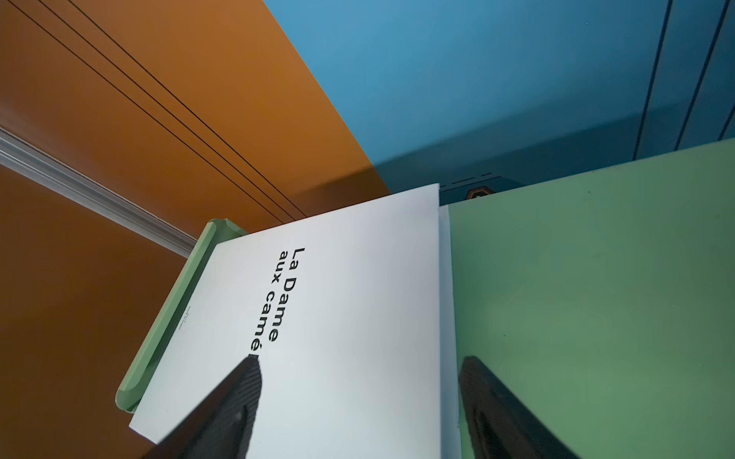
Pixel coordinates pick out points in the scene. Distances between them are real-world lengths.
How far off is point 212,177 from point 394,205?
44.0cm

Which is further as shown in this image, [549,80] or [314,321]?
[549,80]

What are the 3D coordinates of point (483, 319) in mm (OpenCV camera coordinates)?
(88, 64, 181)

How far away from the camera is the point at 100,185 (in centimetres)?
58.5

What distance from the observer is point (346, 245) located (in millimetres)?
208

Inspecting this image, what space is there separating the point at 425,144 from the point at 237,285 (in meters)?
0.29

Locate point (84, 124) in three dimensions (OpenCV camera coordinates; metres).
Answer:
(-0.471, -0.158, 0.441)

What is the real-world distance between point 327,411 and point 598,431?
139mm

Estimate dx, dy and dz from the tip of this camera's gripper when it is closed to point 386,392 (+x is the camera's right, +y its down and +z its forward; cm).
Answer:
(1.6, 3.5, 4.5)

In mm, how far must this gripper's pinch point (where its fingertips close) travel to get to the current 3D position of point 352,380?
67

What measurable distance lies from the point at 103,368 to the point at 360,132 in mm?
703

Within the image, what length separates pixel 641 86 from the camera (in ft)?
0.89

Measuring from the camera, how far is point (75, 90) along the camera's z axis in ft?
1.27

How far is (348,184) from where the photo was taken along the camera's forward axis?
18.17 inches

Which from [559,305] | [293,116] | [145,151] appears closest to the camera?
[559,305]

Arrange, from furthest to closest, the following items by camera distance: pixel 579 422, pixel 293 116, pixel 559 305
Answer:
1. pixel 293 116
2. pixel 559 305
3. pixel 579 422

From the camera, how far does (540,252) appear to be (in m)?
0.18

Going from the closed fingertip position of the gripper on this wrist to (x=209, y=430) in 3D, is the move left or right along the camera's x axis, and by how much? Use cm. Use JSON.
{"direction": "left", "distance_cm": 3.6}

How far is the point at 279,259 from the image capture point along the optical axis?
0.24 metres

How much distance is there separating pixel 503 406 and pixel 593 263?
5.87 inches

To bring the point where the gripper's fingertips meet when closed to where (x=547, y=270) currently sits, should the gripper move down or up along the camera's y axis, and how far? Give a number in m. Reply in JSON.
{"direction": "up", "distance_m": 0.020}

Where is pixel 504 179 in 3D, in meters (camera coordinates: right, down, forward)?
(0.225, -0.062, 0.399)

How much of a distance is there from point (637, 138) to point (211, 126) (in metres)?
0.58

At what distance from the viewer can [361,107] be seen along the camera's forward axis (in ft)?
1.11

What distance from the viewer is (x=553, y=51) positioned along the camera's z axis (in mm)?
260

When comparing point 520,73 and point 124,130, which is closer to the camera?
point 520,73

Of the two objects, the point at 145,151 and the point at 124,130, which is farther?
the point at 145,151
